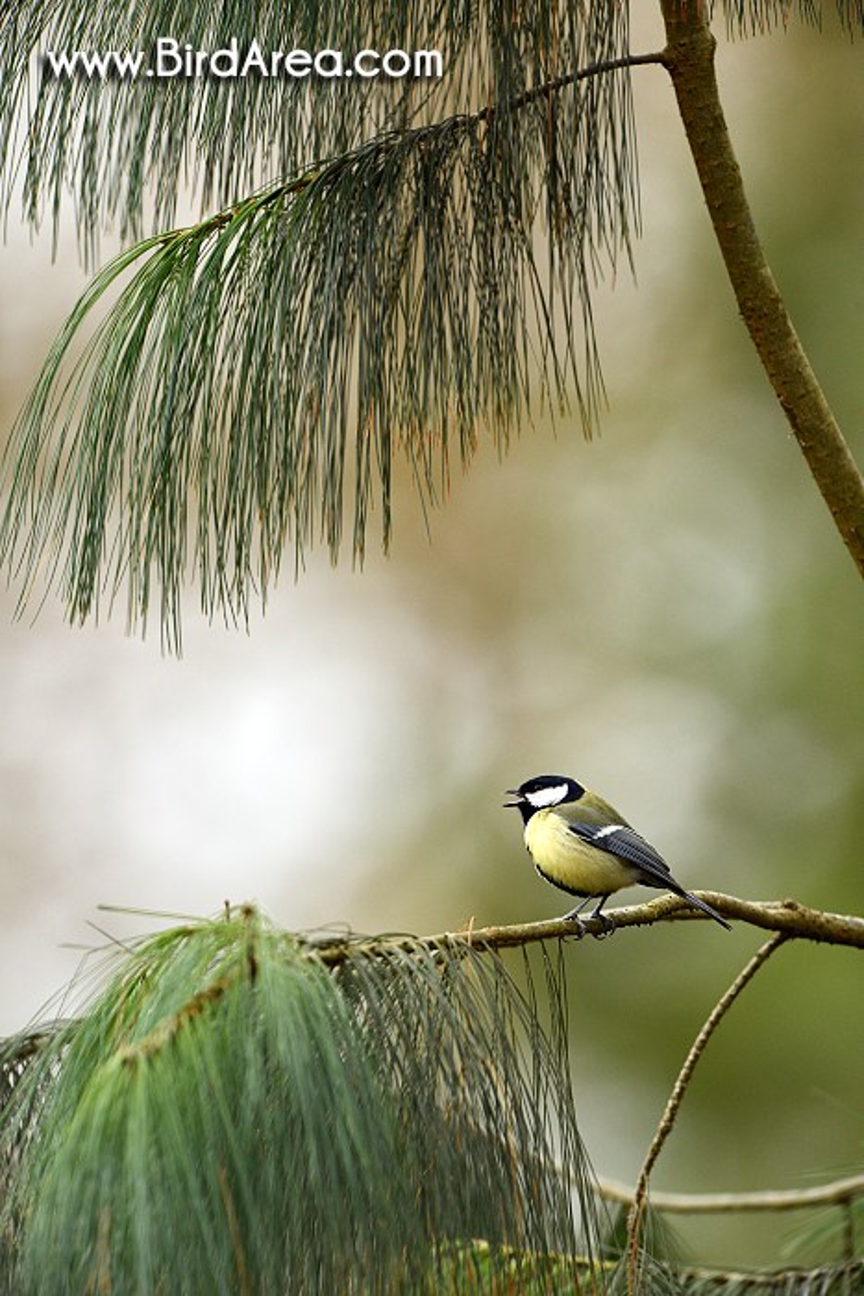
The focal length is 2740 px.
the thin twig at (679, 1095) ↔ the perching bird on branch at (589, 847) distance: 339 millimetres.
distance from camera to the perching bird on branch at (589, 847): 1509 millimetres.
the thin twig at (679, 1095) depth: 1181 millimetres.
point (256, 306) depth estimate: 1131 millimetres.
viewer distance to point (444, 112): 1154 millimetres.
dist point (195, 297) to point (256, 306): 26 millimetres.
